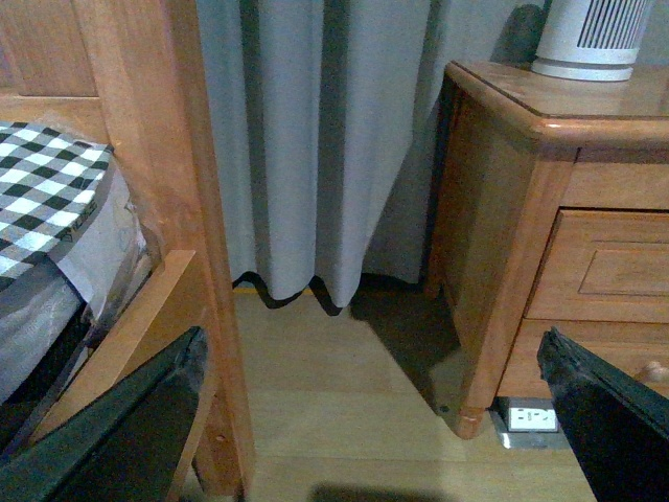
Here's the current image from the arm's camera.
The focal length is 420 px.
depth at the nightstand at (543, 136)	383 mm
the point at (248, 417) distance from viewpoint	567 mm
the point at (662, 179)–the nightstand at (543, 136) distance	140 mm
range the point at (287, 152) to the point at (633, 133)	494 mm
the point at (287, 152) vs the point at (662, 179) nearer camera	the point at (662, 179)
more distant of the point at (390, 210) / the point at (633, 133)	the point at (390, 210)
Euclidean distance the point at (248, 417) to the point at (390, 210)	503 mm
